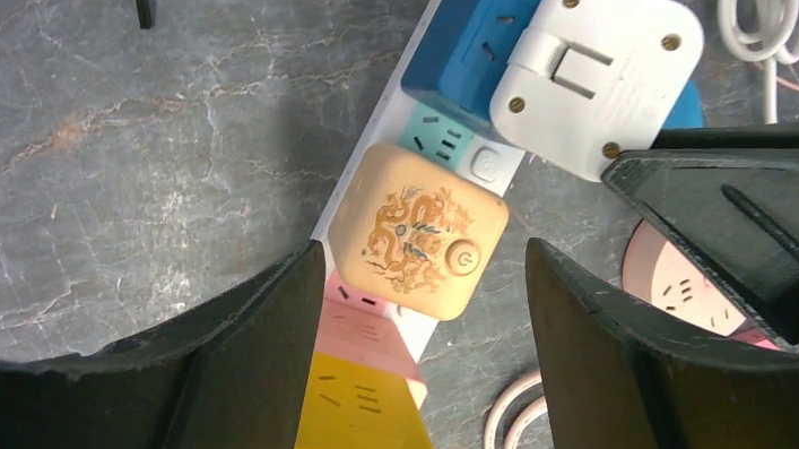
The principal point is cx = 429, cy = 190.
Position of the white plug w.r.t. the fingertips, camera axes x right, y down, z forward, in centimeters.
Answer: [5.9, -5.9, 1.5]
